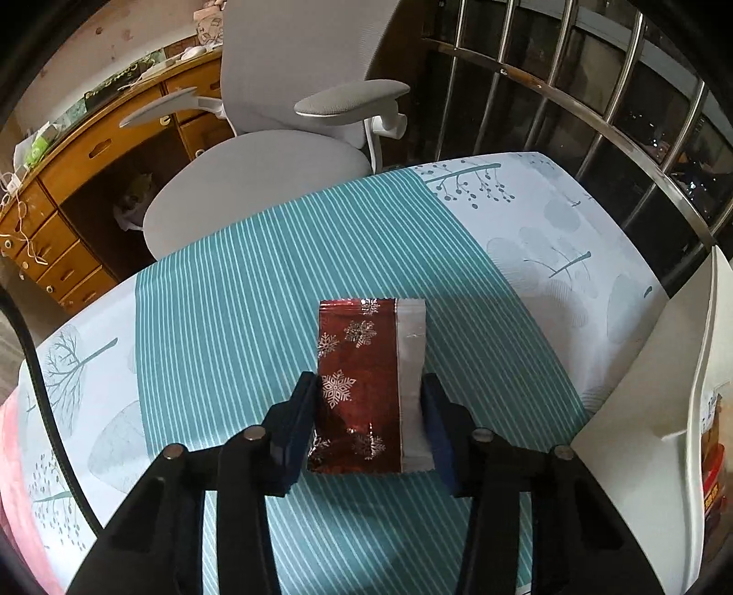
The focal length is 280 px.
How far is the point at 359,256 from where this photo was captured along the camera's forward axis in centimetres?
16.2

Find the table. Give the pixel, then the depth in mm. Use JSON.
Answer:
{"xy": [229, 293], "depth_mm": 150}

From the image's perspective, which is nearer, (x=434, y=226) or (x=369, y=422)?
(x=369, y=422)

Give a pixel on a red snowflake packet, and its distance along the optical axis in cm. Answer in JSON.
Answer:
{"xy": [360, 389], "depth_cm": 10.7}

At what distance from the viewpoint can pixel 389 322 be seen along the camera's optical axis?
11.3 cm

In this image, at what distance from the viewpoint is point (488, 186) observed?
20.2cm

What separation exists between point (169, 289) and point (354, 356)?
0.133 meters

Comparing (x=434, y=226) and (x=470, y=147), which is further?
(x=470, y=147)

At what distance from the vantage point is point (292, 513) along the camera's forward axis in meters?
0.097

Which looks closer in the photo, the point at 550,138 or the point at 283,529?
the point at 283,529

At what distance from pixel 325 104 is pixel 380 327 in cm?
24.5

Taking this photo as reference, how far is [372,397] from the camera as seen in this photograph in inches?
4.15

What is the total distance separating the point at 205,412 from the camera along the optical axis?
0.385 feet

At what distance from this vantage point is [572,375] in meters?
0.128

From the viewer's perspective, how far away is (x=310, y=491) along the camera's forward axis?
0.103 metres

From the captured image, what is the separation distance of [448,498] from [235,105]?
824 millimetres

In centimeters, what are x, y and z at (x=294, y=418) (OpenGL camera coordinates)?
(-2.3, -3.5, -8.5)

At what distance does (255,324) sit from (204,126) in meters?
0.831

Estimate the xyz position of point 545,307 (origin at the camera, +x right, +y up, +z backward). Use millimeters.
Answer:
(112, 2, -149)
